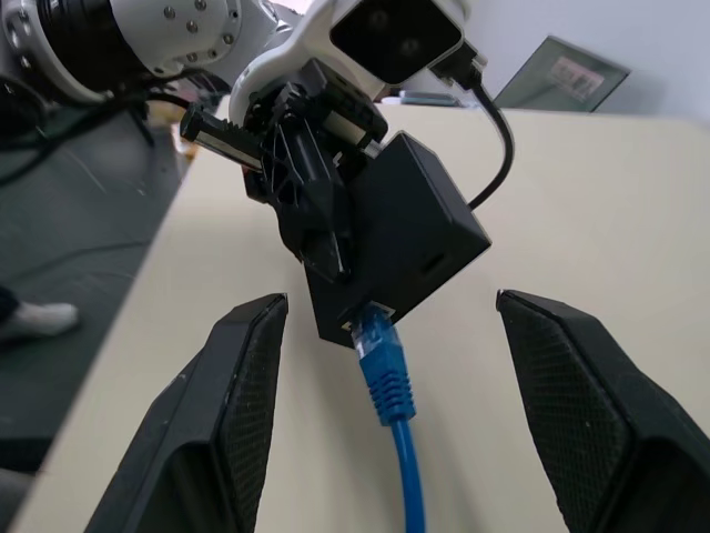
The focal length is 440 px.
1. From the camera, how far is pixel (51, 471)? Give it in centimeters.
21.9 cm
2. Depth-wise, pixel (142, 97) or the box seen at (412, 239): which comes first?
the box seen at (412, 239)
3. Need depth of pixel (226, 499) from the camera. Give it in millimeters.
64 mm
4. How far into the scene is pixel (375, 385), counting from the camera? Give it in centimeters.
12.7 cm
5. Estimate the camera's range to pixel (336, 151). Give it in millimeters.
186 mm
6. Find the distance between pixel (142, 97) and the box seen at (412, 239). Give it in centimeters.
22.9 cm
